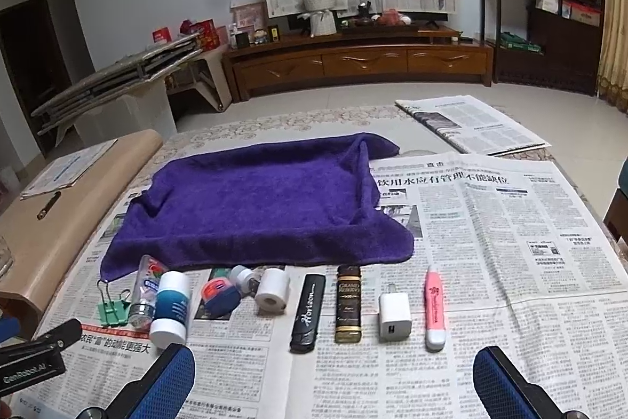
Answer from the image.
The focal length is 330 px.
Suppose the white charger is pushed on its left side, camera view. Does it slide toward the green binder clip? no
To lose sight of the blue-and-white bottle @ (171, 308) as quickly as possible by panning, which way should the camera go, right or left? right
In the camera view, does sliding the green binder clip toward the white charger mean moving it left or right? right
